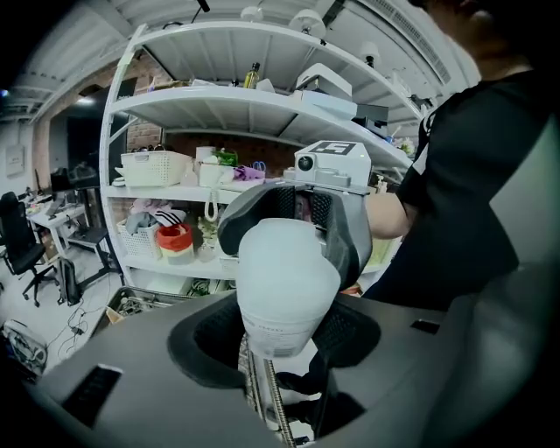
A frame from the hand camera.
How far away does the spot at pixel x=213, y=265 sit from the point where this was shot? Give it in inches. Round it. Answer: 27 inches, roughly.
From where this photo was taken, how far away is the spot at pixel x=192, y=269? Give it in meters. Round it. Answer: I'd estimate 0.62 meters.
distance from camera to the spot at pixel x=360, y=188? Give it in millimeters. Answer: It's 117 millimeters away.
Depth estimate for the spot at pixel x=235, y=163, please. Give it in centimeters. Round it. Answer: Approximately 63 centimeters.
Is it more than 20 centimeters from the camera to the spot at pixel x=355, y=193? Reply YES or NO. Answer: NO
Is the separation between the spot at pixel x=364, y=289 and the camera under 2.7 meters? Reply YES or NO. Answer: YES
